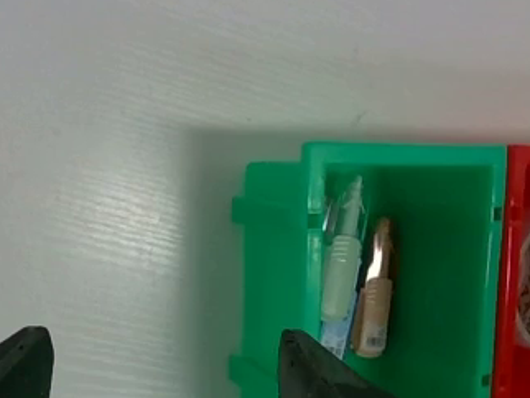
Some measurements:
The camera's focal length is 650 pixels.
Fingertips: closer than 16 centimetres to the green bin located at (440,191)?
nope
